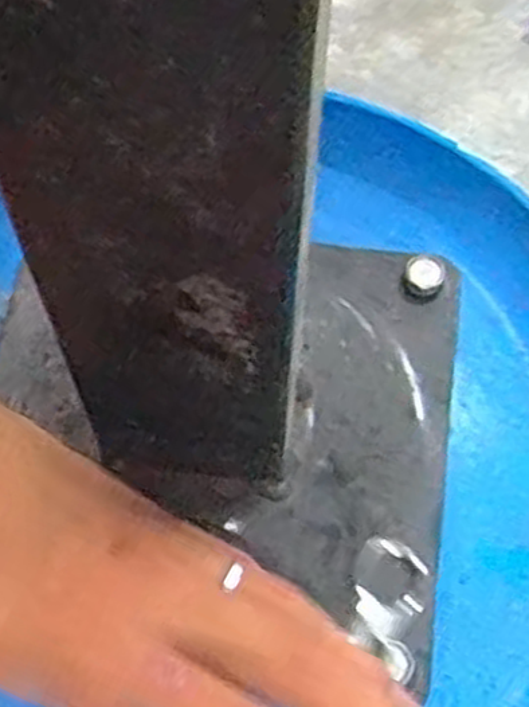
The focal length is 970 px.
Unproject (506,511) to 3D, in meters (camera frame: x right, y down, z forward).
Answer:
(0.084, 0.055, 0.342)

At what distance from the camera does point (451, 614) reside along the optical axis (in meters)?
0.329

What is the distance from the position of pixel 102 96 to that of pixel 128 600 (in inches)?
4.42

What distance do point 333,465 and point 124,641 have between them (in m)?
0.128

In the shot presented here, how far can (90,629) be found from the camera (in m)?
0.207

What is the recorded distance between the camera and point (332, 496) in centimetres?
31.9

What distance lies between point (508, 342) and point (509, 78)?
0.142 meters

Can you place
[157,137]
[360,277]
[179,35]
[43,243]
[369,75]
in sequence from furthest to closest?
[369,75], [360,277], [43,243], [157,137], [179,35]

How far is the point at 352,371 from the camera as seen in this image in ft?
1.113

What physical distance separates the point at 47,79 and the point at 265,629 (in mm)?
135

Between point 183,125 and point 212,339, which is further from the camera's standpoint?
point 212,339

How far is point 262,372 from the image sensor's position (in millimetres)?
240

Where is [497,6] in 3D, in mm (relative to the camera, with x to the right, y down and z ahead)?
(110, -164, 465)

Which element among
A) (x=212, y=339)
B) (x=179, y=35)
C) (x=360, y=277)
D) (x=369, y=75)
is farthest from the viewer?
(x=369, y=75)

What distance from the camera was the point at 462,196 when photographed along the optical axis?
1.264 feet

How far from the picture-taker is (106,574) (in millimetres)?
216

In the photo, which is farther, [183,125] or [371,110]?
[371,110]

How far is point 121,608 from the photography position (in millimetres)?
212

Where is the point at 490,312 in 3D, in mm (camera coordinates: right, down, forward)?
(86, -16, 376)

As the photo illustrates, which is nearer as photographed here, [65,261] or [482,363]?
[65,261]

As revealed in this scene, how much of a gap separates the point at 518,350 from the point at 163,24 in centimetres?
25.7

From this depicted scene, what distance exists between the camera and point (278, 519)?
0.311 meters
